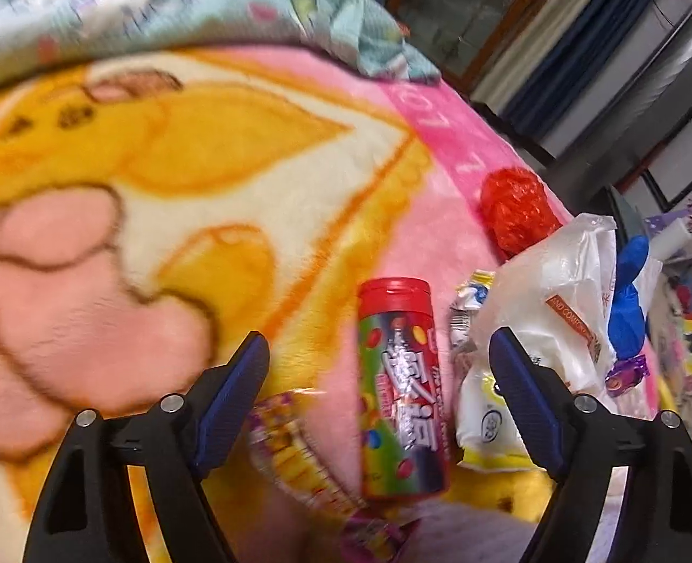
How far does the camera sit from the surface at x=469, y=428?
The surface at x=469, y=428 lies at roughly 11.2 centimetres from the camera.
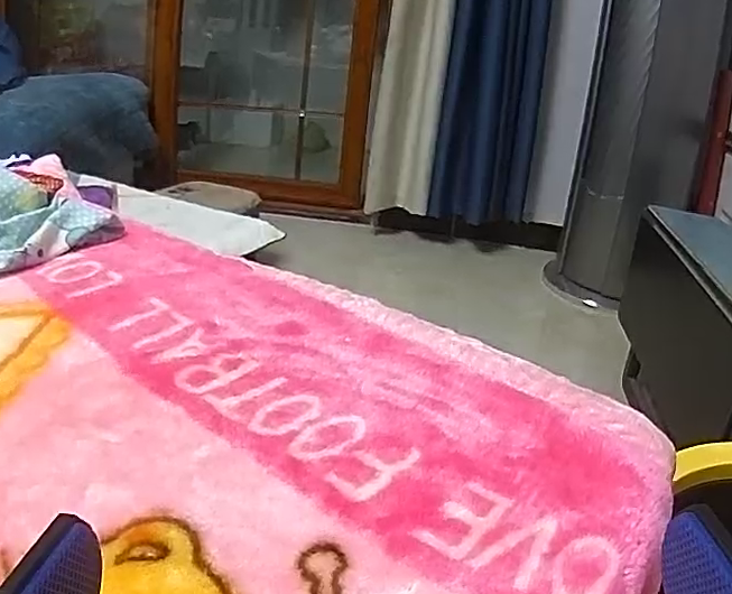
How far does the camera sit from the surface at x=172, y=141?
The surface at x=172, y=141 lies at roughly 260.5 centimetres from the camera.
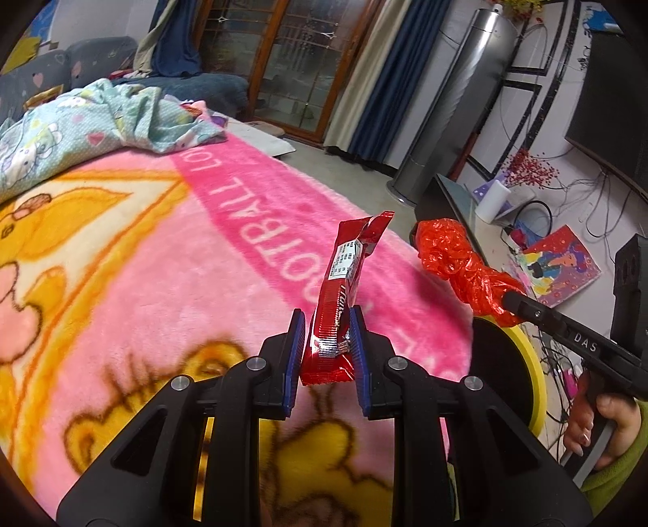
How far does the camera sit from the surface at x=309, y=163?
The surface at x=309, y=163 lies at roughly 181.6 centimetres from the camera.
